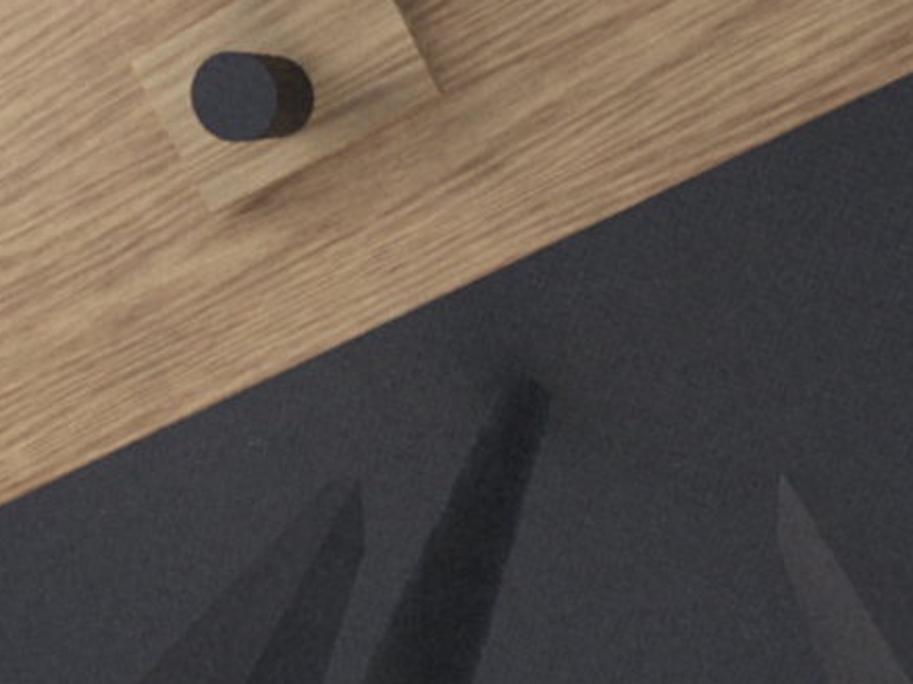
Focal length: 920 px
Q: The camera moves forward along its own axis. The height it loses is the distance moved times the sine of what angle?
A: 71°
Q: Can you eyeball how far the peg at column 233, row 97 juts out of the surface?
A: 55 mm
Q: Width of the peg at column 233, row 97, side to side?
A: 46 mm
